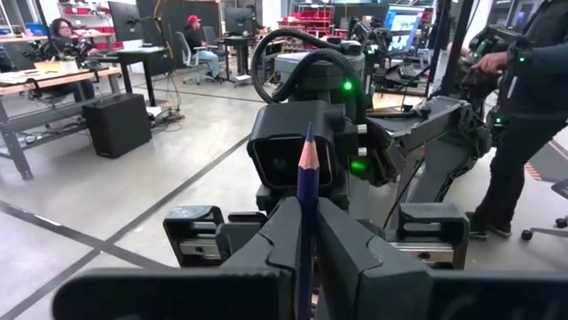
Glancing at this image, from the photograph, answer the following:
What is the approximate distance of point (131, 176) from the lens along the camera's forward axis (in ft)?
8.835

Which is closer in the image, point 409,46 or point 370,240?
point 370,240

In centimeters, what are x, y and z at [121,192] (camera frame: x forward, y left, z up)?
(244.7, 141.1, -25.8)

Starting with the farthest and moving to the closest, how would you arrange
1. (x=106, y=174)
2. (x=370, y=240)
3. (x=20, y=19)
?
(x=20, y=19)
(x=106, y=174)
(x=370, y=240)

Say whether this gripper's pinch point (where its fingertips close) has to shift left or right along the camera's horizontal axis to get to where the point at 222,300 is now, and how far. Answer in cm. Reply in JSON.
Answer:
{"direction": "left", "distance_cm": 1.8}

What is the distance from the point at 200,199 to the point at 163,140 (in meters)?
1.439

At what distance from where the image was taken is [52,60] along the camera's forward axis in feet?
10.582

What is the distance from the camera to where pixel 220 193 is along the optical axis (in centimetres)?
246.9

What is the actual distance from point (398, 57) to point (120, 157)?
113.77 inches

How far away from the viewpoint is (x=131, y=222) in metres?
2.102

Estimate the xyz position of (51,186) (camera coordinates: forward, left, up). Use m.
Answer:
(2.512, 2.067, -0.211)

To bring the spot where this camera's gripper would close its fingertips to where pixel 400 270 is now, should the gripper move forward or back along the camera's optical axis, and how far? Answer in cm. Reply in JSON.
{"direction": "back", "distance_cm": 5.3}

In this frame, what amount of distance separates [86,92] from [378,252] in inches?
156.17

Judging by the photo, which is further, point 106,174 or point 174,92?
point 174,92

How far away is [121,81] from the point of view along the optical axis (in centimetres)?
378.4

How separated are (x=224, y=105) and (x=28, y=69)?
2466 mm

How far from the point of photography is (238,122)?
13.247 ft

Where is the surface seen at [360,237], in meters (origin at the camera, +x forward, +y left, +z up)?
(0.072, -0.019, -0.019)

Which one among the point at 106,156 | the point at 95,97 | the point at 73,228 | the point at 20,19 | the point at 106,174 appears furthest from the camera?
the point at 20,19

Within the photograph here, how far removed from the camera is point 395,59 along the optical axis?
94.17 inches

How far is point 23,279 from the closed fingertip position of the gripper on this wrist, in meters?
2.249

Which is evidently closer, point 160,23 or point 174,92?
point 160,23

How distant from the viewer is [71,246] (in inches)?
73.68

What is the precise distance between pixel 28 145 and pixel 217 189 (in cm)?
196.7

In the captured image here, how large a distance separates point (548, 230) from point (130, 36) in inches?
175.71

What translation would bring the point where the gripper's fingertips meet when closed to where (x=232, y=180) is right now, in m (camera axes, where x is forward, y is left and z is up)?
(2.557, 0.508, -0.153)

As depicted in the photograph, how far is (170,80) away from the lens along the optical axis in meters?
5.241
